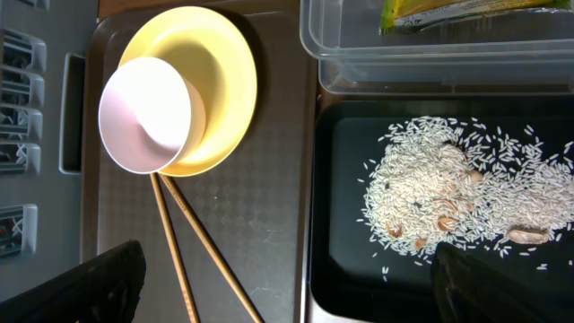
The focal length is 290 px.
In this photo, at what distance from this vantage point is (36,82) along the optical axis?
1.079ft

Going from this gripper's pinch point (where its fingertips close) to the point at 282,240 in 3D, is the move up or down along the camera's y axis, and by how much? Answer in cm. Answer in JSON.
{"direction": "down", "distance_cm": 4.9}

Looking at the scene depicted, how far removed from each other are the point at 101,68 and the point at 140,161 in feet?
0.504

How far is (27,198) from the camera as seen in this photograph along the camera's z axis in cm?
33.0

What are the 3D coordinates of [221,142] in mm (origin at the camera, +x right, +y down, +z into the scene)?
(-70, -20, 323)

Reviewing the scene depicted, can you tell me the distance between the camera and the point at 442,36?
24.8cm

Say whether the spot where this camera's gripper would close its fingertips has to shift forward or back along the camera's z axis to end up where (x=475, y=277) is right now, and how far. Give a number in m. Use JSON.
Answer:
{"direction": "back", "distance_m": 0.021}

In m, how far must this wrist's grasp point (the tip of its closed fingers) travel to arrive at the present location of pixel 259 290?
0.245

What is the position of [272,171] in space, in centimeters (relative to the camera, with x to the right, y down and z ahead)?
(-1.3, 1.2, 30.8)

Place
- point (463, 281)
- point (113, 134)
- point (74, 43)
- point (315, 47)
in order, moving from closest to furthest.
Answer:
1. point (463, 281)
2. point (315, 47)
3. point (113, 134)
4. point (74, 43)

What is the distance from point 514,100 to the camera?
229 millimetres

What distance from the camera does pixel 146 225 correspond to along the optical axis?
358 millimetres

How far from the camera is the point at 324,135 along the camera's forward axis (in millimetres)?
276

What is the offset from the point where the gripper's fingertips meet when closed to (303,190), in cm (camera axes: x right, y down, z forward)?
(2.0, -0.4, 20.3)

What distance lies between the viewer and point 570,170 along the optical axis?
0.231 meters

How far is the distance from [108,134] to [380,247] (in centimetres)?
31.0

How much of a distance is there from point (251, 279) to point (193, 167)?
0.457ft

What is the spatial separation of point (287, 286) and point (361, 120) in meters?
0.186

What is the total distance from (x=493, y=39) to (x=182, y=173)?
31.8 centimetres

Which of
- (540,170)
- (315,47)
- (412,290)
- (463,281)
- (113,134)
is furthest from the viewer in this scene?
(113,134)

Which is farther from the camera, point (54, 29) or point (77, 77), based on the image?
point (77, 77)

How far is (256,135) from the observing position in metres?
0.313

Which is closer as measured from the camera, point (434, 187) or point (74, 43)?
point (434, 187)

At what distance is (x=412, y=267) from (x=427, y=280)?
17mm

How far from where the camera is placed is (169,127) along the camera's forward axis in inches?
13.43

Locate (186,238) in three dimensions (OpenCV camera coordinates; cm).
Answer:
(-11.5, 9.2, 34.1)

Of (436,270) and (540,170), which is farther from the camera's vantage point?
(540,170)
